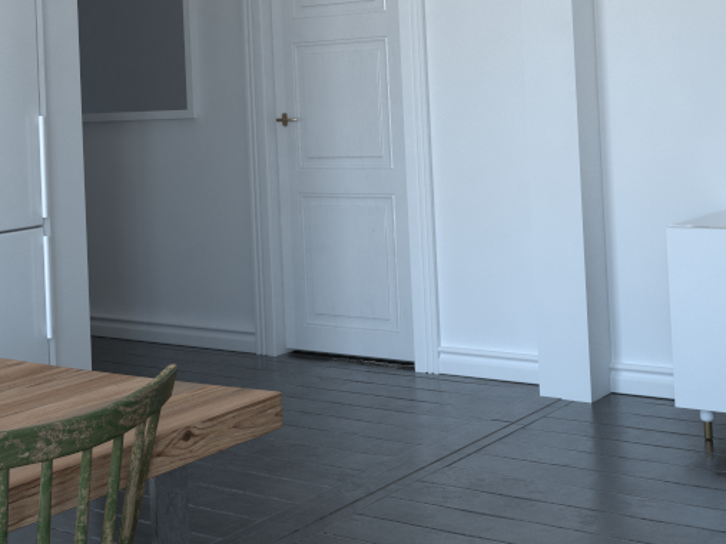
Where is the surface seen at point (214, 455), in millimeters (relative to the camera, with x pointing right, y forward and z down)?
(-518, 4561, 627)

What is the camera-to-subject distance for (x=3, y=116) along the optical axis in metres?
4.35

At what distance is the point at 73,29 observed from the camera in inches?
185

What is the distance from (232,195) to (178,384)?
12.7ft

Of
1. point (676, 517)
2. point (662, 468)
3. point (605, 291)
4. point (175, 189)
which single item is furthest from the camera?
point (175, 189)

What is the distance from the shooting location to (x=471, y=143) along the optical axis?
539cm

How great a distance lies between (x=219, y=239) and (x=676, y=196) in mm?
2394

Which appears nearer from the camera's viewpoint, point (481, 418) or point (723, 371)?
point (723, 371)

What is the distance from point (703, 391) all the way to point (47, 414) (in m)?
2.72

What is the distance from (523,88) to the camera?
17.1 ft

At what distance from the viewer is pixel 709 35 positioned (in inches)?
186

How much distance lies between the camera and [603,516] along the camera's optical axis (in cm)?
377

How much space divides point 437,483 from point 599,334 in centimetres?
123

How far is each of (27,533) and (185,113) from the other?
289 centimetres

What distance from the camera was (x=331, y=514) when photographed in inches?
153

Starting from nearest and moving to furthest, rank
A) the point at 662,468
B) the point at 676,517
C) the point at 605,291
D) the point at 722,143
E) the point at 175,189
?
the point at 676,517, the point at 662,468, the point at 722,143, the point at 605,291, the point at 175,189

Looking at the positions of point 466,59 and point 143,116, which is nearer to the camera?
point 466,59

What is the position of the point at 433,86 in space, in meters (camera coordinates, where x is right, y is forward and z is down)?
(0.31, 5.47, -0.81)

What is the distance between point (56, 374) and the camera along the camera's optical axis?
8.44 feet

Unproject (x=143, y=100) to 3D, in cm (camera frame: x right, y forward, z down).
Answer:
(-113, 647, -88)

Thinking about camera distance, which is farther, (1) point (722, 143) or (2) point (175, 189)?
(2) point (175, 189)

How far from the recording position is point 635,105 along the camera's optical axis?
16.2 ft

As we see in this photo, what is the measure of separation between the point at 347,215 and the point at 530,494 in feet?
7.24
